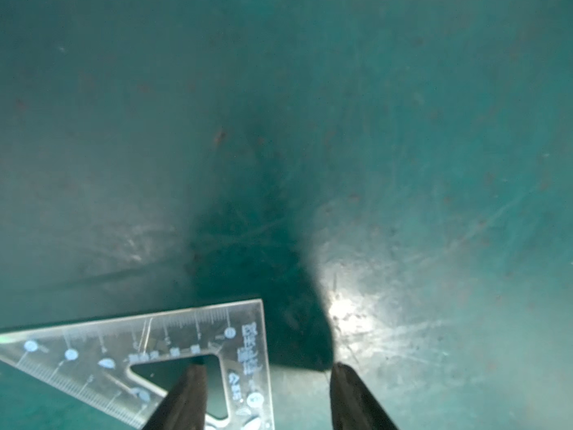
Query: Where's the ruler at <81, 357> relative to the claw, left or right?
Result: left
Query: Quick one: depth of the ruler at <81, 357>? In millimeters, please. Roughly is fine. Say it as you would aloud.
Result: eighty-nine millimetres
